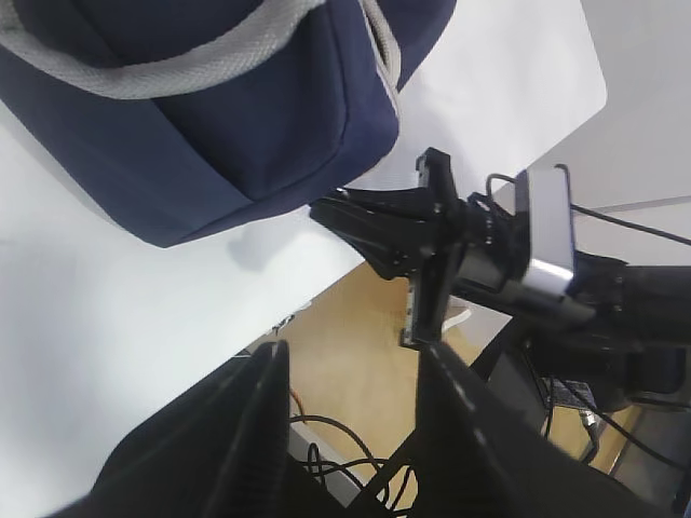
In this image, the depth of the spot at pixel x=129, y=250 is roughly 32.2 centimeters.
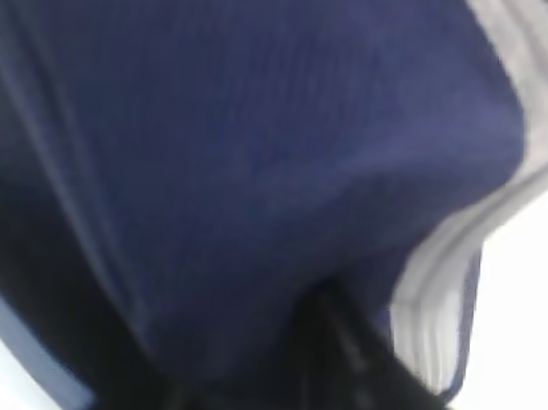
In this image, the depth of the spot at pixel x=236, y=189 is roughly 10.3 centimeters.
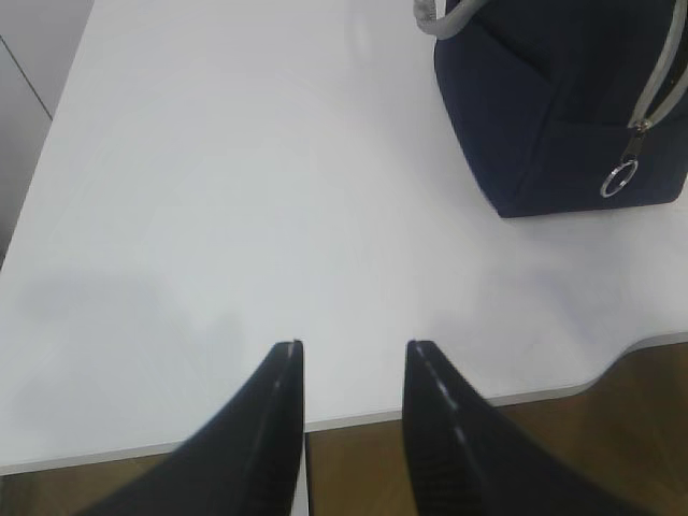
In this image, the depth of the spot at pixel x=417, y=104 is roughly 49.6 centimeters.
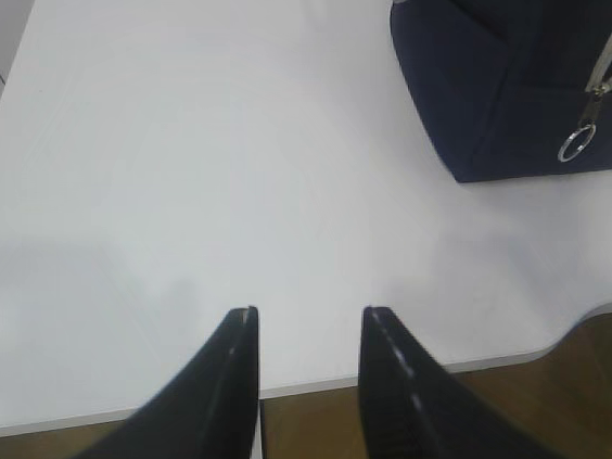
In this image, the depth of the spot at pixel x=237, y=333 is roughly 10.2 centimeters.
